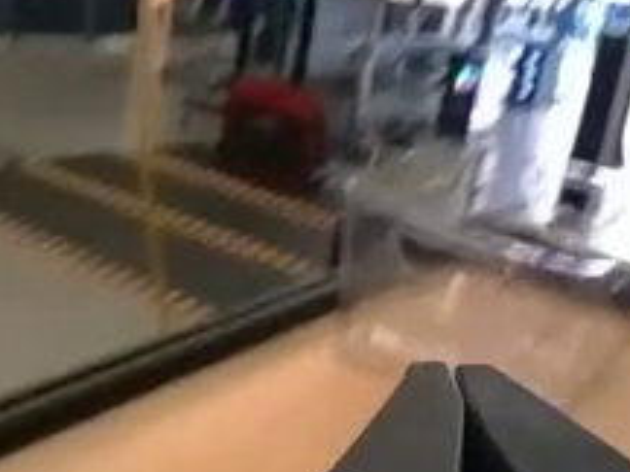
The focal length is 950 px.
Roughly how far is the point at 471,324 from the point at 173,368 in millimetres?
238

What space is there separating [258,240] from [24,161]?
1.12 m

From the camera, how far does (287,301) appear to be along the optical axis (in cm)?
61.3

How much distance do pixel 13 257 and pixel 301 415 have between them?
249.2 cm

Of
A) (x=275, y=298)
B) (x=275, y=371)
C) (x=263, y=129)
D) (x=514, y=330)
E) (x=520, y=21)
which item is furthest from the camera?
(x=520, y=21)

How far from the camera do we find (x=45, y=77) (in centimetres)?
520.2

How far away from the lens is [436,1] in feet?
15.04

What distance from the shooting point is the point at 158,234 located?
126.30 inches

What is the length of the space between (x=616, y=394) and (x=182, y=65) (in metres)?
4.45

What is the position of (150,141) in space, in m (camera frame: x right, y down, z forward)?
(-0.743, -0.427, 4.340)

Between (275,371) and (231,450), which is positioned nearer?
(231,450)

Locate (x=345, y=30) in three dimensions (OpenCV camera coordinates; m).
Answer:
(0.154, -1.004, 4.655)

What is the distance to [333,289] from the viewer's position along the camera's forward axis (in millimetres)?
649

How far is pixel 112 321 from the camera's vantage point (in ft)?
8.18

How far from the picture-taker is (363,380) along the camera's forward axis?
561 mm

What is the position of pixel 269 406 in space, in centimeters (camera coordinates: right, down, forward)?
(-2.4, 9.2, 51.1)

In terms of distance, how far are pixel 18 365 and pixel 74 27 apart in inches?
129.25

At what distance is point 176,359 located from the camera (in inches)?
20.43

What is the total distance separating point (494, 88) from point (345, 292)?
4148mm

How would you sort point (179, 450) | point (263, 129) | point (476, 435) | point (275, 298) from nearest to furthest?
1. point (476, 435)
2. point (179, 450)
3. point (275, 298)
4. point (263, 129)

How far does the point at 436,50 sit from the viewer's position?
4613mm

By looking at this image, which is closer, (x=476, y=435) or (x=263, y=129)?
(x=476, y=435)

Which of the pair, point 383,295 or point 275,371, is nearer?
point 275,371
